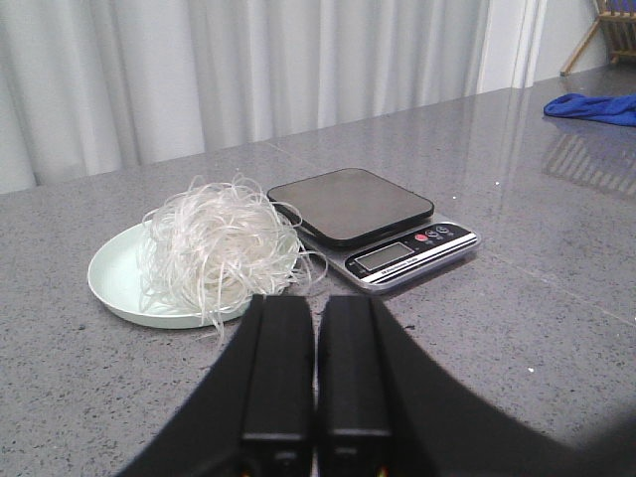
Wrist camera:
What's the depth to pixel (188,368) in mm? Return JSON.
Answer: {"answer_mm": 346}
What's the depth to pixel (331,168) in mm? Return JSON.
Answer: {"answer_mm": 705}
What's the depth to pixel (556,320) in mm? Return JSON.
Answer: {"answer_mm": 393}
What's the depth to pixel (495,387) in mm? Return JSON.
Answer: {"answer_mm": 329}
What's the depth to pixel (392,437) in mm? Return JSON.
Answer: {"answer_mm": 76}
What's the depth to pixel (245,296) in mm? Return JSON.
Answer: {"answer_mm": 372}
